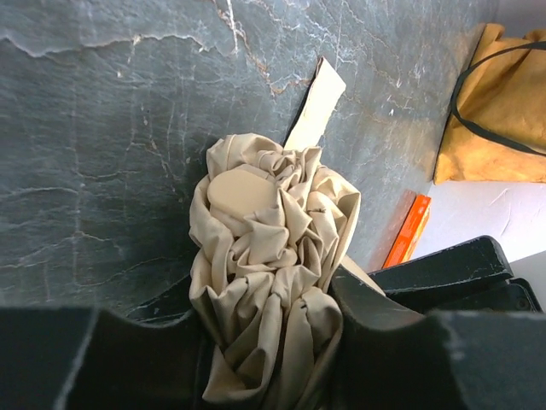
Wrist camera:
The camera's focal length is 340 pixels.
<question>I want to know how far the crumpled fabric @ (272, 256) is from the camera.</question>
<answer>The camera is 9.1 centimetres from the crumpled fabric @ (272, 256).</answer>
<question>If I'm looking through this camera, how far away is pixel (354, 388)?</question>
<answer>Approximately 6.5 centimetres.</answer>
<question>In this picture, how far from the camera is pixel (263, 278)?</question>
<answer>Estimated at 8.8 centimetres.</answer>
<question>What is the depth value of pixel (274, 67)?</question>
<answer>Approximately 13.6 centimetres.</answer>
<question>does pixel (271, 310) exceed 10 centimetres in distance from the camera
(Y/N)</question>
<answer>N</answer>
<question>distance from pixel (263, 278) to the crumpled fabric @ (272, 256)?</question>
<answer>Around 0.6 centimetres.</answer>
